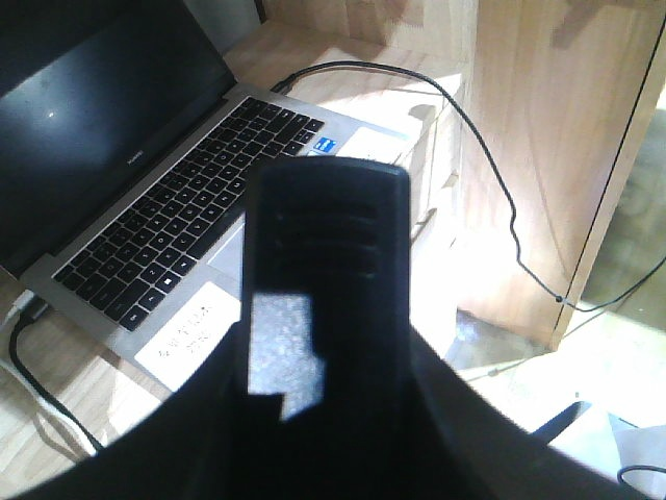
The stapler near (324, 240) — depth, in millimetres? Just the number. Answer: 98
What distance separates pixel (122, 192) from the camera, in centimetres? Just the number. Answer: 51.0
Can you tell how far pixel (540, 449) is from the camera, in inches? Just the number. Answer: 2.8
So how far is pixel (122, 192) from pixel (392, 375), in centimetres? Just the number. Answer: 46.7
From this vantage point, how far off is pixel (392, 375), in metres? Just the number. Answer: 0.097
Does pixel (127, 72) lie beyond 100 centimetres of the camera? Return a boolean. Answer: false
